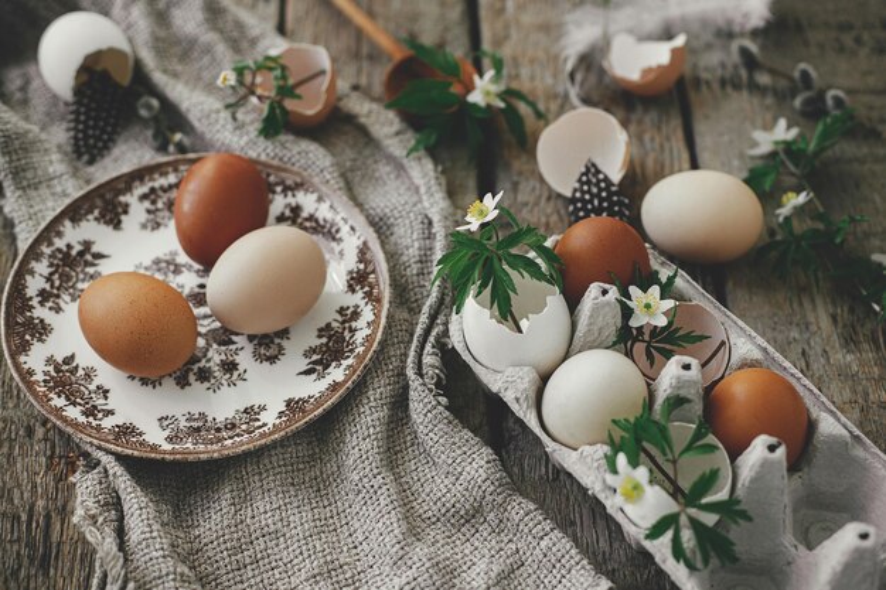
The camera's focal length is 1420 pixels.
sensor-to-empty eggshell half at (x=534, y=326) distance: 62.2 cm
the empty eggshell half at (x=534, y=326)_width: 4.7 cm
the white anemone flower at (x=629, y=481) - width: 2.1 cm
